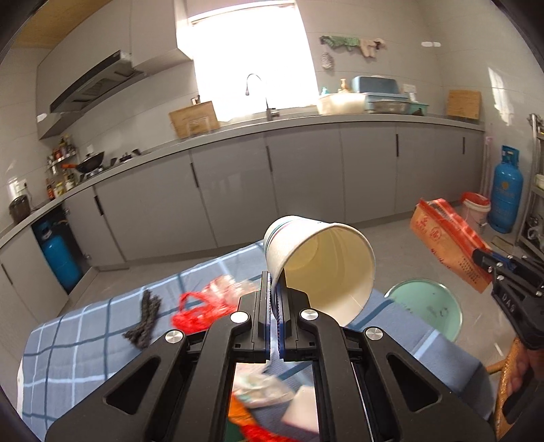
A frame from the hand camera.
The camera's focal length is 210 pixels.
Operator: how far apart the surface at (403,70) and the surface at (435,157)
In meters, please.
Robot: 0.97m
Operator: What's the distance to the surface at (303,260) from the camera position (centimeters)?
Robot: 16cm
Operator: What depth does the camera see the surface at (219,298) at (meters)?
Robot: 0.30m
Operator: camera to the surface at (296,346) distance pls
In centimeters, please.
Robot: 7cm
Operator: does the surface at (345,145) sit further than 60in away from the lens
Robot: no
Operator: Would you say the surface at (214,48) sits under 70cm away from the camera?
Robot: no
